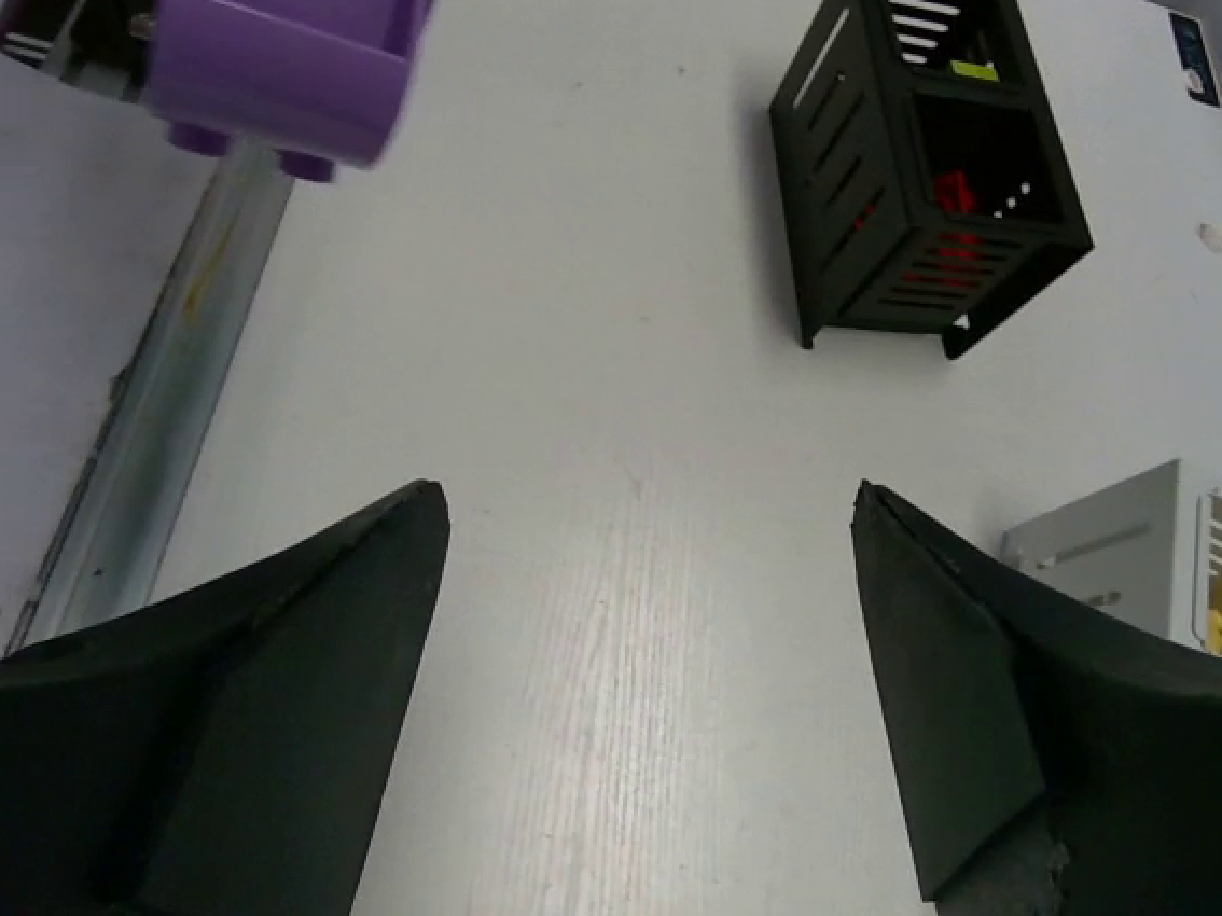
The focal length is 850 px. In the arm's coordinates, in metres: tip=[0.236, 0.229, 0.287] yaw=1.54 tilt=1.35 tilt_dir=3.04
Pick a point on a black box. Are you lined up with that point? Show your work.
Black box: pixel (856, 248)
Where the gripper would land if it went straight down: (486, 697)
Error right in the picture: about 0.160 m
Error up in the picture: about 0.223 m
Picture right, in the arm's axes = (cos(yaw), sin(yaw)) = (cos(1.54), sin(1.54)) = (0.031, 1.000)
Picture up, in the arm's axes = (-sin(yaw), cos(yaw)) = (-1.000, 0.031)
Move = error right * picture right + error up * picture up = 0.160 * (0.031, 1.000) + 0.223 * (-1.000, 0.031) = (-0.218, 0.167) m
Goal = tip + move = (0.236, 0.229) + (-0.218, 0.167) = (0.018, 0.396) m
Length of the move = sqrt((-0.218)^2 + 0.167^2) = 0.275 m
Lined up (within 0.02 m)? 0.275 >= 0.02, so no
